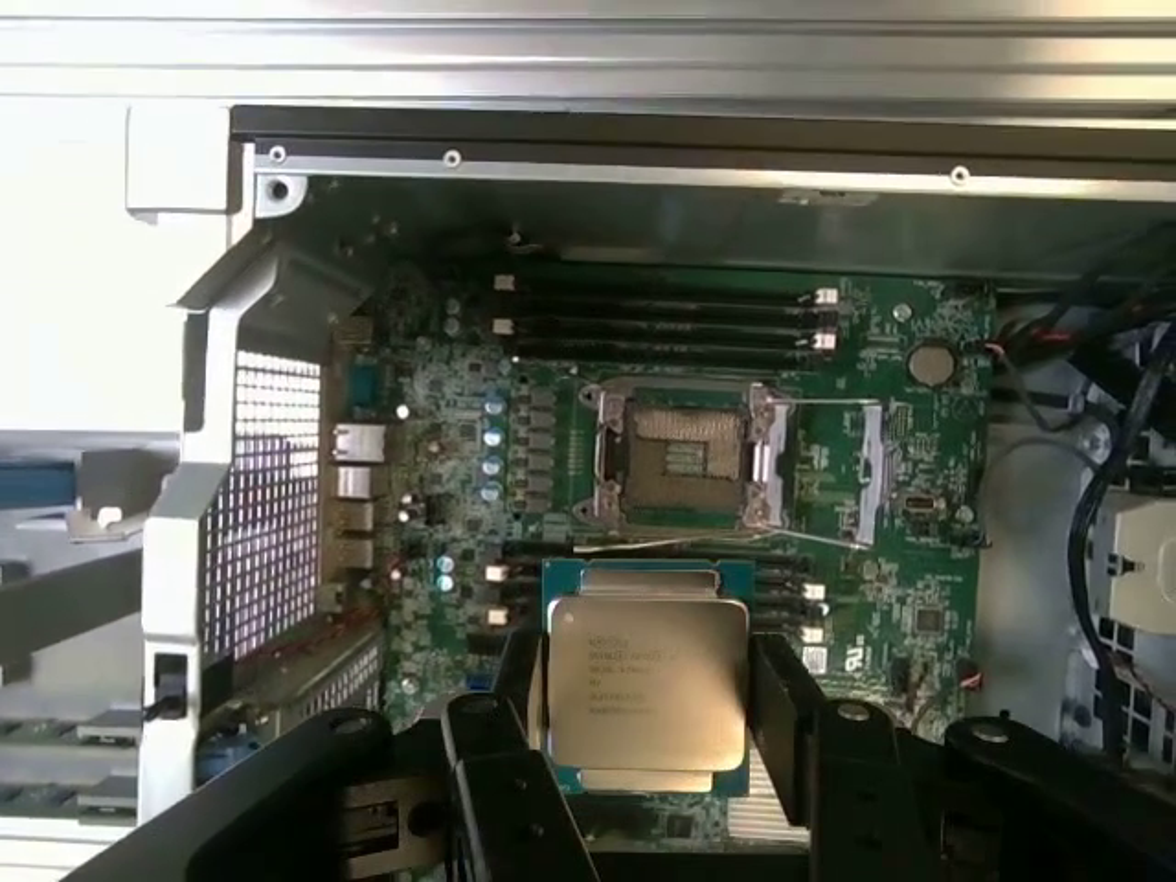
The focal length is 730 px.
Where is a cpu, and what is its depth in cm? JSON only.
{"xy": [644, 675], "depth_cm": 13.6}
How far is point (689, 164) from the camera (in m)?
0.198
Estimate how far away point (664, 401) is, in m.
0.349
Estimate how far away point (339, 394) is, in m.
0.338
